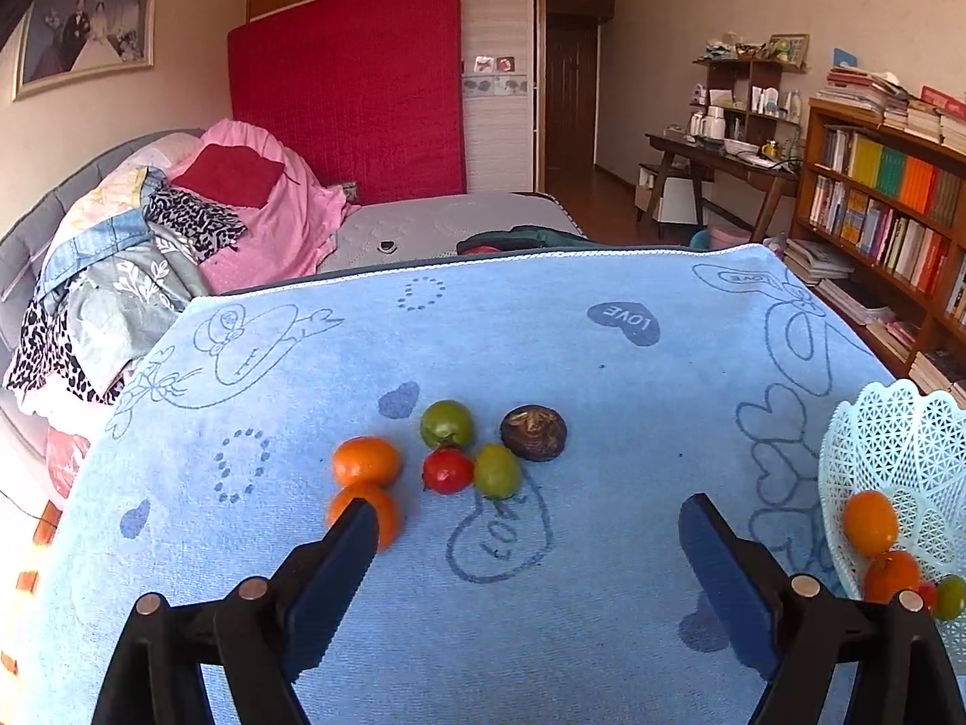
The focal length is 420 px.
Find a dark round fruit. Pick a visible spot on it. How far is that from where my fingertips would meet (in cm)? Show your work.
Where the fingertips would meet: pixel (528, 495), depth ≈ 13.1 cm
Dark round fruit: pixel (534, 432), depth ≈ 25.4 cm
Ahead = object depth - fingertip depth = 25.4 - 13.1 = 12.3 cm
Right of the fingertips ≈ 0.4 cm
Down from the fingertips ≈ -0.7 cm
Distance = sqrt(ahead^2 + right^2 + down^2) = sqrt(12.3^2 + 0.4^2 + (-0.7)^2) = 12.3 cm
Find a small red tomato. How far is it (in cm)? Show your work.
Pixel: (448, 469)
Edges: (422, 470), (474, 470)
Size in the image = 474 - 422 = 52 px
Physical size ≈ 3.0 cm
Distance from the camera = focal length * physical size / size in the image = 420 * 3.0 / 52 = 24.2 cm
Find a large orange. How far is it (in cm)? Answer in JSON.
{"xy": [361, 460], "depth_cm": 22.2}
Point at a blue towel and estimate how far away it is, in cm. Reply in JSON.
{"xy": [534, 656], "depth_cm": 17.1}
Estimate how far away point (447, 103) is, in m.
2.357
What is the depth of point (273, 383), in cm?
30.2
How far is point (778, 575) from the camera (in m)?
0.072
